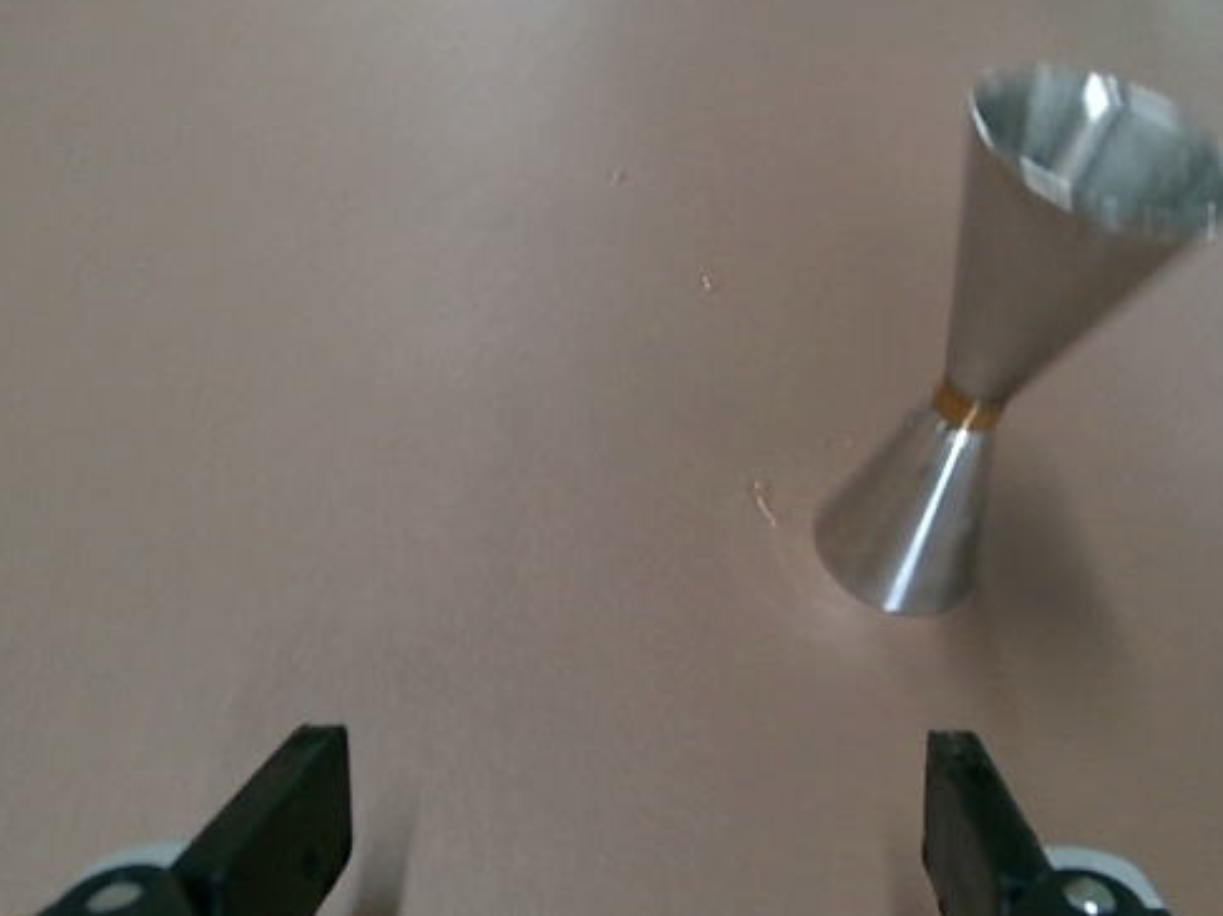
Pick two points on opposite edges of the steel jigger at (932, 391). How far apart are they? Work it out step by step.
Actual size ≈ 12.5 cm
Endpoints: (818, 556), (1146, 88)
Size in pixels = √((1146 − 818)² + (556 − 88)²) = 571 px
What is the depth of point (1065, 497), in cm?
26.3
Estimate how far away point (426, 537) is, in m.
0.218
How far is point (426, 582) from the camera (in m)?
0.210
